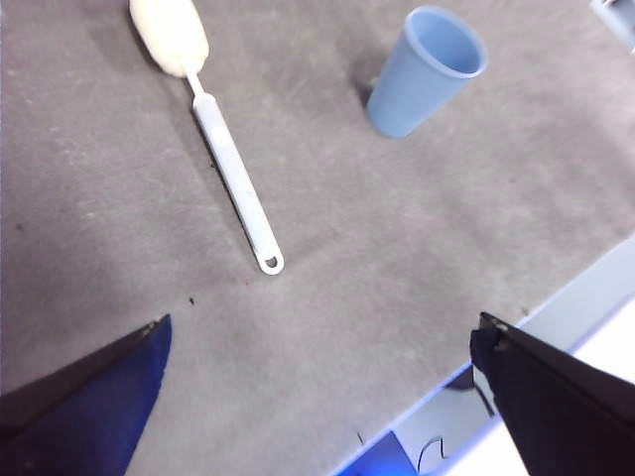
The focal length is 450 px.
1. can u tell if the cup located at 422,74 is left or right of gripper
Right, that's it.
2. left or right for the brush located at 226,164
I'd say left.
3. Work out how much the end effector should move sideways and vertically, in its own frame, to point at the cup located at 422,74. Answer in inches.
You'd move 3.4 inches right and 2.6 inches up.
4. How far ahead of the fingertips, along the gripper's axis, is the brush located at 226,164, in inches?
10.5 inches from the fingertips.
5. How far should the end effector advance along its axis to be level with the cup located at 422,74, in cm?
Looks like 32.3 centimeters.
